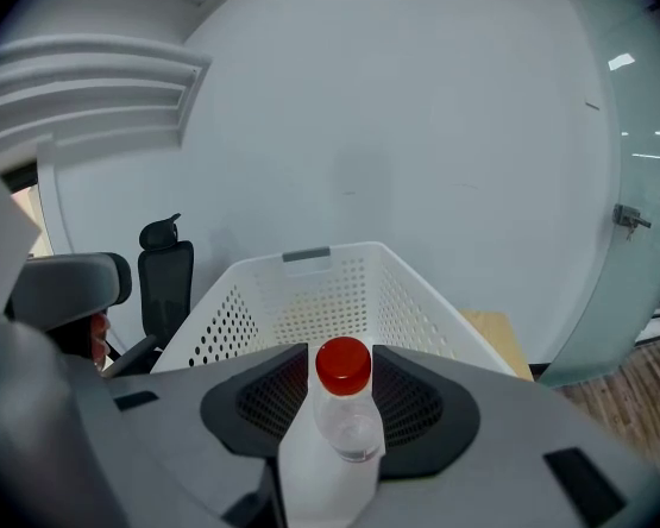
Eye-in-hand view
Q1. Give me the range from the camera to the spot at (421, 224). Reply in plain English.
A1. The camera is 62.6 centimeters from the spot at (421, 224).

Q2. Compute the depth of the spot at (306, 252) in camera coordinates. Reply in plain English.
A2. It's about 29.9 centimeters away.

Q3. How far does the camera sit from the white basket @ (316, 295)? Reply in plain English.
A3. Somewhere near 33.1 centimeters.

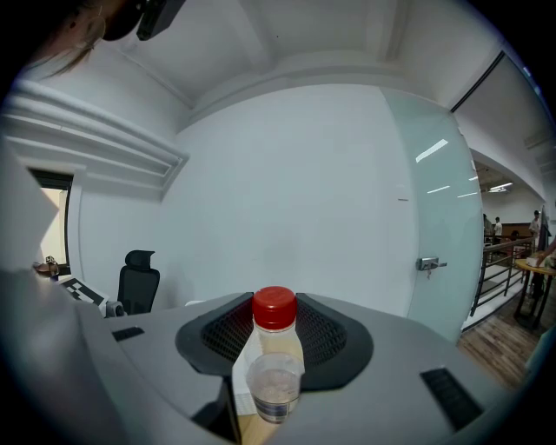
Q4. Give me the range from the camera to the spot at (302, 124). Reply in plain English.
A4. The camera is 83.8 centimeters from the spot at (302, 124).

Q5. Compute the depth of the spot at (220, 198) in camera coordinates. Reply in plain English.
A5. It's about 100.6 centimeters away.

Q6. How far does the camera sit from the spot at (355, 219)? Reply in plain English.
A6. Somewhere near 75.6 centimeters.

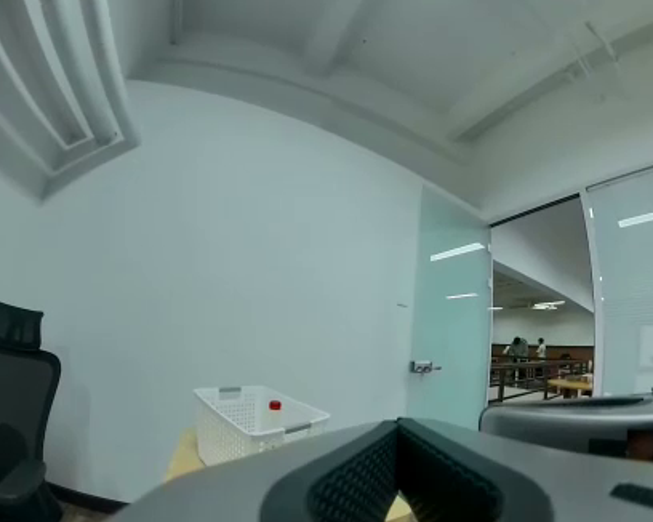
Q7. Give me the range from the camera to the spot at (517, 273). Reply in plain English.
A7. The camera is 233.5 centimeters from the spot at (517, 273).

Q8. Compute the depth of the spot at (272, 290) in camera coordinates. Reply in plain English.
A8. It's about 132.2 centimeters away.

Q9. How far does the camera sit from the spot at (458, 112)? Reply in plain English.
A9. Somewhere near 212.4 centimeters.

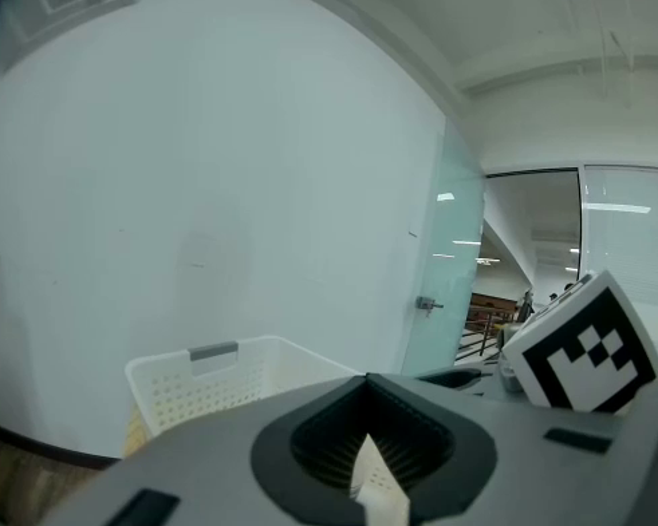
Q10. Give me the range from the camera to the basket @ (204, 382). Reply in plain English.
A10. The camera is 25.4 centimeters from the basket @ (204, 382).

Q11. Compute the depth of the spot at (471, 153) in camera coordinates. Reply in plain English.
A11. It's about 134.7 centimeters away.

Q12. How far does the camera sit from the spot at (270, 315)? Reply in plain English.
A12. Somewhere near 79.4 centimeters.

